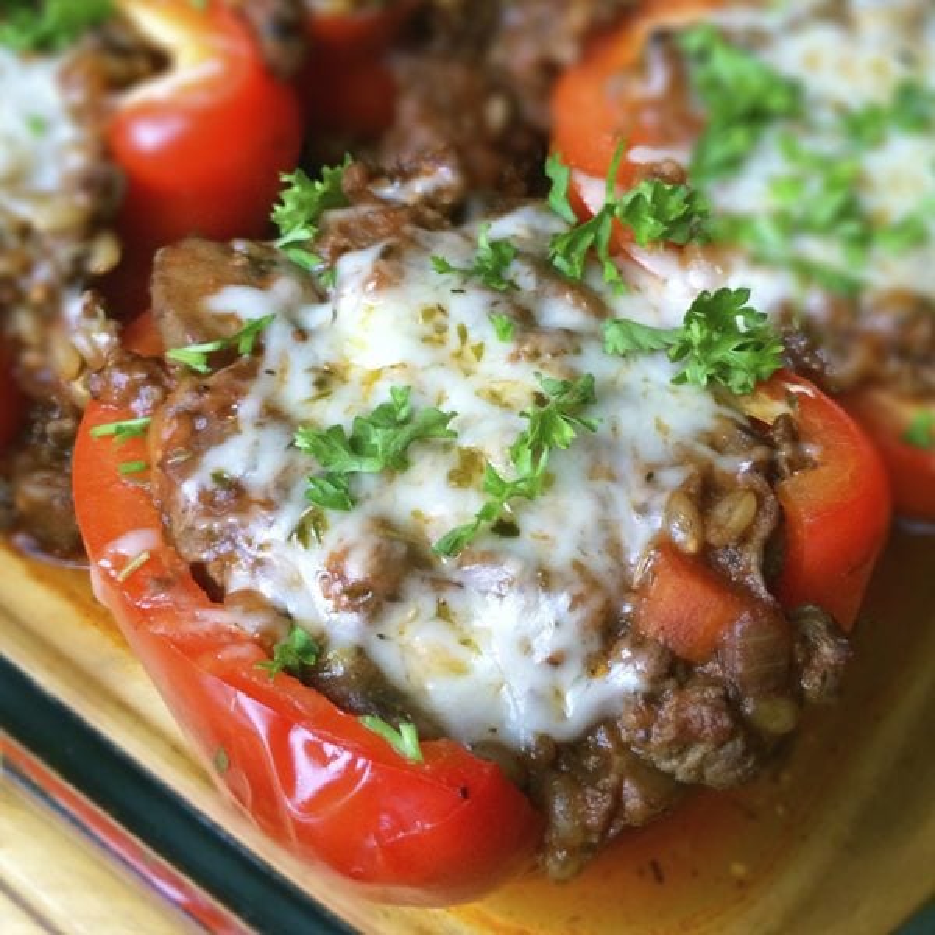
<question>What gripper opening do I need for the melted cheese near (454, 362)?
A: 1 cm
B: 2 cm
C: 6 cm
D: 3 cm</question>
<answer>C</answer>
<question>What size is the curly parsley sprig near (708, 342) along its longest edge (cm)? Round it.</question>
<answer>2 cm</answer>
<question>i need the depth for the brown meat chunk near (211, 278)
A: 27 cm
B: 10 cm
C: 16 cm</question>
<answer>A</answer>
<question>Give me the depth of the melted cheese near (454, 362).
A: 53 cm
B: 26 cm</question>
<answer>B</answer>
